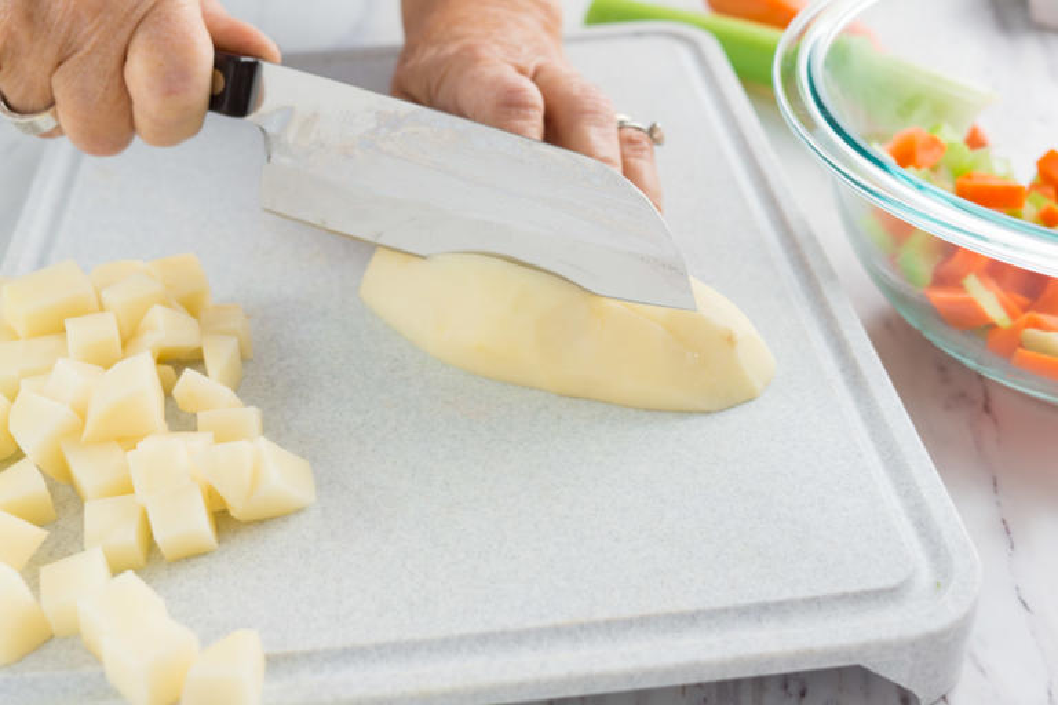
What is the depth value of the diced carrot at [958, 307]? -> 525 millimeters
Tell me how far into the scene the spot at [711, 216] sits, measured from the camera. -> 597 millimeters
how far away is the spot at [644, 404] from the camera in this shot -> 517 millimeters
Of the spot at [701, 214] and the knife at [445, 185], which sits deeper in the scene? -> The spot at [701, 214]
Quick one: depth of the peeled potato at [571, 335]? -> 519 millimeters
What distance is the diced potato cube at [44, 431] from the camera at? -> 491 millimeters
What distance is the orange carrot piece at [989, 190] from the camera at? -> 545 millimeters
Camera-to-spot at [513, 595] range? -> 465 millimeters
